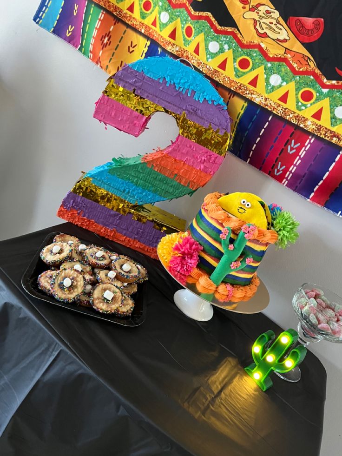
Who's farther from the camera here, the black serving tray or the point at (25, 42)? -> the point at (25, 42)
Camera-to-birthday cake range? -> about 97 cm
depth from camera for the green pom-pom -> about 100 cm
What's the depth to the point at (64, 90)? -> about 134 cm
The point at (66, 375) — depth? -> about 88 cm
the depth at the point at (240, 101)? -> about 111 cm
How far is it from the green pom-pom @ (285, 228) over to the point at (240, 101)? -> about 29 cm
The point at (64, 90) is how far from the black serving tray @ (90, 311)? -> about 64 cm
